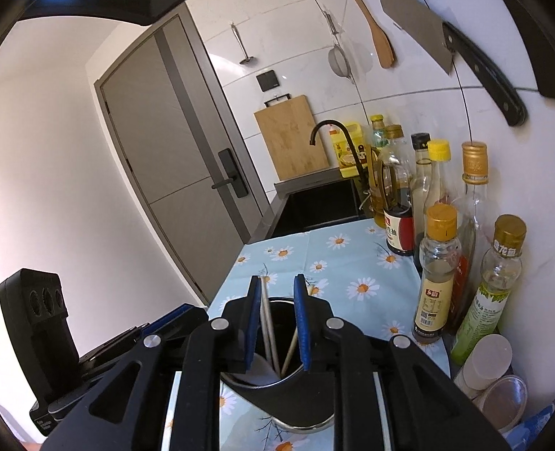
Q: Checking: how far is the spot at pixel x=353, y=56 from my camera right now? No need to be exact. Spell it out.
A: sixty centimetres
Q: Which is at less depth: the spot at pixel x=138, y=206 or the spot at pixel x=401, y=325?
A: the spot at pixel x=401, y=325
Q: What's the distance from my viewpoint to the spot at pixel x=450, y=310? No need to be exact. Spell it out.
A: twenty-one centimetres
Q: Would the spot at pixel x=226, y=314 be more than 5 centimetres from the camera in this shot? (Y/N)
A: Y
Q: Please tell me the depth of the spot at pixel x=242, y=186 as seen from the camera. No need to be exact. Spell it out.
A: one hundred nineteen centimetres
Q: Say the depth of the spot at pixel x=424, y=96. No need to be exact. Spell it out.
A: twenty-six centimetres
